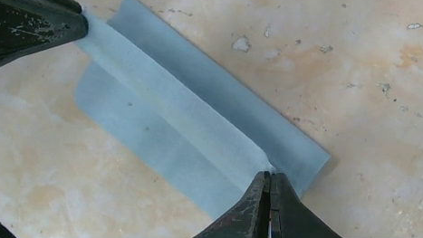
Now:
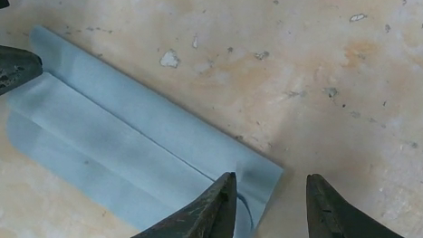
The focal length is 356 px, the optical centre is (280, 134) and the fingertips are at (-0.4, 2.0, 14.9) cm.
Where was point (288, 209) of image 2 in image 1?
[334, 189]
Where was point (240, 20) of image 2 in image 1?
[310, 17]
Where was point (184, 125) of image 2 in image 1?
[247, 104]
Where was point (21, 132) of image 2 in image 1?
[89, 97]
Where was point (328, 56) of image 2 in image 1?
[385, 56]
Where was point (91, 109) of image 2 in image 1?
[162, 81]
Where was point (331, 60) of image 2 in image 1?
[388, 59]
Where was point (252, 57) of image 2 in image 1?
[317, 50]
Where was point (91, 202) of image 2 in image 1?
[144, 167]
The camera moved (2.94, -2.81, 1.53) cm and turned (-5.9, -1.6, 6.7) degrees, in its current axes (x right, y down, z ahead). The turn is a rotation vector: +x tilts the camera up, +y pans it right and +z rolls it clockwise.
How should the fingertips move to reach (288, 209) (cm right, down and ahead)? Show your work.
Same point in image 1: (334, 189)
Lens distortion: small
Corrected for the turn = (334, 189) rotated by (5.9, 1.6, -6.7) degrees = (348, 145)
Parallax in y = 145 − 209 = -64 px
Pixels from centre = 145 − 134 = 11 px
Depth = (focal length × move down − pixels from centre × move ahead) / parallax = (356 × (-2.81) − 11 × 1.53) / (-64) = (-1000.36 − 16.83) / (-64) = -1017.19 / (-64) = 15.9 cm
Right of the camera = (x − centre x) × depth / focal length = (288 − 280) × 15.9 / 356 = 0.4 cm
Down from the camera = (y − centre y) × depth / focal length = (209 − 134) × 15.9 / 356 = 3.3 cm
From the fingertips = (right, down, depth) − fingertips = (0.4, 3.3, 15.9) − (-0.4, 2.0, 14.9) = (0.8, 1.3, 1.0) cm
Is that point where the fingertips would close? maybe
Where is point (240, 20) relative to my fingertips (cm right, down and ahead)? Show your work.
Same point in image 1: (310, 17)
Lens distortion: small
Corrected for the turn = (310, 17) rotated by (5.9, 1.6, -6.7) degrees = (305, -29)
Parallax in x = 305 − 240 = 65 px
Pixels from centre = 305 − 280 = 25 px
Depth = (focal length × move right − pixels from centre × move ahead) / parallax = (356 × 2.94 − 25 × 1.53) / 65 = (1046.64 − 38.25) / 65 = 1008.39 / 65 = 15.5 cm
Right of the camera = (x − centre x) × depth / focal length = (240 − 280) × 15.5 / 356 = -1.7 cm
Down from the camera = (y − centre y) × depth / focal length = (20 − 134) × 15.5 / 356 = -5.0 cm
From the fingertips = (right, down, depth) − fingertips = (-1.7, -5.0, 15.5) − (-0.4, 2.0, 14.9) = (-1.3, -7.0, 0.6) cm
Is that point where the fingertips would close? no
